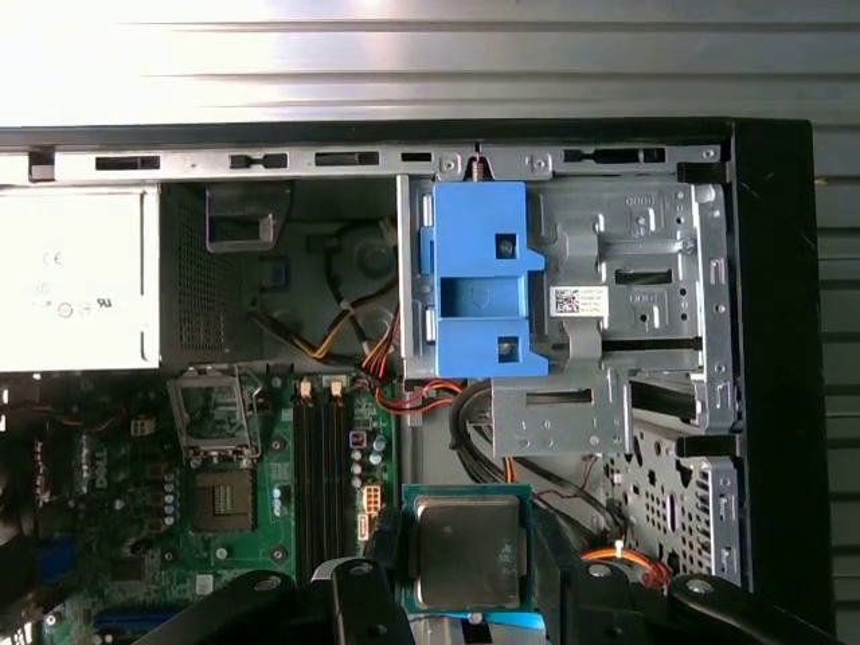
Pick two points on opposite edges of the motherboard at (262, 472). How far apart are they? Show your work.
Actual size ≈ 23.9 cm
Endpoints: (59, 541), (394, 428)
Apparent size = √((394 − 59)² + (541 − 428)²) = 354 px
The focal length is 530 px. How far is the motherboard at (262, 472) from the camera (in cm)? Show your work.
Depth = focal length × actual size / apparent size = 530 × 23.9 / 354 = 35.8 cm
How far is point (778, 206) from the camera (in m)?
0.220
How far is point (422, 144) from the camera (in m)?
0.224
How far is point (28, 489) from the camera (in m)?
0.310
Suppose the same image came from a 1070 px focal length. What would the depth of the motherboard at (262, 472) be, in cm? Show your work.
Depth = focal length × actual size / apparent size = 1070 × 23.9 / 354 = 72.2 cm
